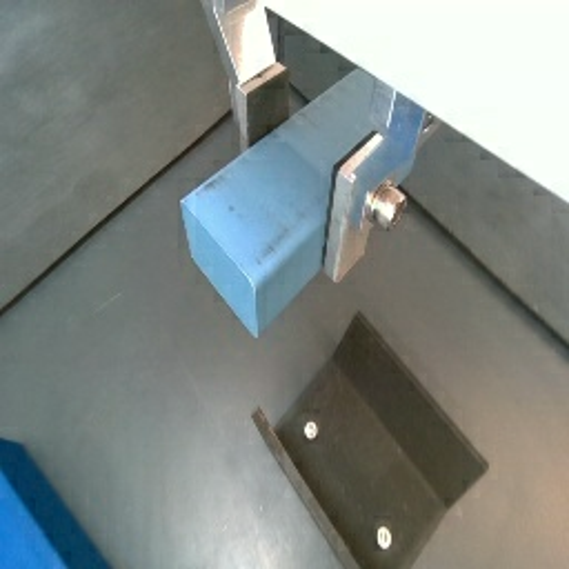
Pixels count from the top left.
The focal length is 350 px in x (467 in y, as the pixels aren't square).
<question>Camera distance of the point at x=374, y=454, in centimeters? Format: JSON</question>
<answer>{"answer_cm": 27.0}</answer>
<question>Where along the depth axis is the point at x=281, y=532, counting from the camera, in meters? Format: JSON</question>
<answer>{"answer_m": 0.263}</answer>
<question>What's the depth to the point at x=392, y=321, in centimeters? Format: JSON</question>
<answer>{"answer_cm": 31.5}</answer>
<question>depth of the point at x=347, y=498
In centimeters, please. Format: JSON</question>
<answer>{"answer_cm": 26.0}</answer>
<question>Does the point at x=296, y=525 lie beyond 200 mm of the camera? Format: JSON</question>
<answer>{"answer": true}</answer>
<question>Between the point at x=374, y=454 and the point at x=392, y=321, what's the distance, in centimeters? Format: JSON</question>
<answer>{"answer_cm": 9.2}</answer>
